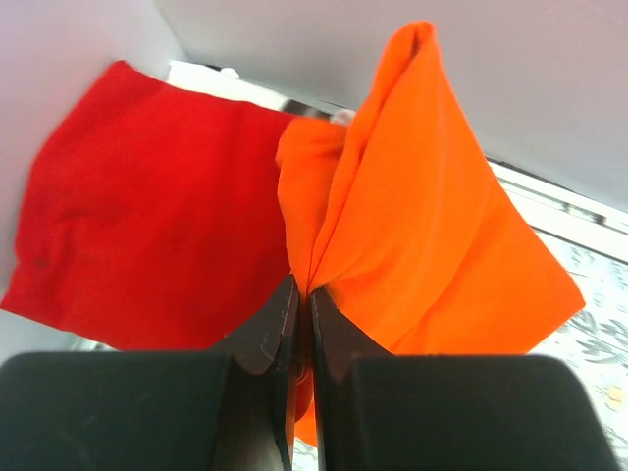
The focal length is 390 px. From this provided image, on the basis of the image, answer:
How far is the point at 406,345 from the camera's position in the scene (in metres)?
0.18

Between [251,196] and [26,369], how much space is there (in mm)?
206

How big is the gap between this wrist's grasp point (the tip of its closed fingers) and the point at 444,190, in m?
0.07

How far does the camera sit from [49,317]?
25.6cm

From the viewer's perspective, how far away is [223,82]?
341 mm

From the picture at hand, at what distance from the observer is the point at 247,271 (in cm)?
22.6

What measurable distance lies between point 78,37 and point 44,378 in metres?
0.28

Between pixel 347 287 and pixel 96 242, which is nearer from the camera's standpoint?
pixel 347 287

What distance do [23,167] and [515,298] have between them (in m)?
0.30

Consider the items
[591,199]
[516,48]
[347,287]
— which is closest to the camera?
[347,287]

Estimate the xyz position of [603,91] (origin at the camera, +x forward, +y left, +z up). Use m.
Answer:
(0.210, -0.164, 0.081)

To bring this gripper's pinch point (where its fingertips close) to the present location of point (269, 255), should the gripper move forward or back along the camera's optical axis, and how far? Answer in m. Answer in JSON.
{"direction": "forward", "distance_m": 0.078}

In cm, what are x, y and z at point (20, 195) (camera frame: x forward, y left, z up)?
(24.5, 18.5, 2.8)

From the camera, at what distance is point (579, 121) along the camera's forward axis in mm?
239

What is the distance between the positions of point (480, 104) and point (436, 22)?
76mm

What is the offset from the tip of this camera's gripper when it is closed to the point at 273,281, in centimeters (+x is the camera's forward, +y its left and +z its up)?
(7.5, 1.8, -0.6)

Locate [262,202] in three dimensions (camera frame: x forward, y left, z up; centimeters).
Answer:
(23.4, 2.7, 2.2)

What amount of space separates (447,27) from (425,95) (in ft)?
0.33

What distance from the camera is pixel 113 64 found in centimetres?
27.0

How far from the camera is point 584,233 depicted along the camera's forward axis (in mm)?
299

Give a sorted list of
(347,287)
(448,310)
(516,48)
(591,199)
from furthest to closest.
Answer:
(591,199) > (516,48) > (448,310) > (347,287)

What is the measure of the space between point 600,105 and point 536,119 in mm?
38

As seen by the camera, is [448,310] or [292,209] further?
[448,310]

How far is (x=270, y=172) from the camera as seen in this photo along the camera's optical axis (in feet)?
0.78

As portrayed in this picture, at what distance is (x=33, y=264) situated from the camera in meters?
0.25

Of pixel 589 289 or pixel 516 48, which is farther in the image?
pixel 589 289

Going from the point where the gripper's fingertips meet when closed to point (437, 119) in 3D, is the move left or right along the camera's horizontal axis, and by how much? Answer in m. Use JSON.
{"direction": "right", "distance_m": 0.051}
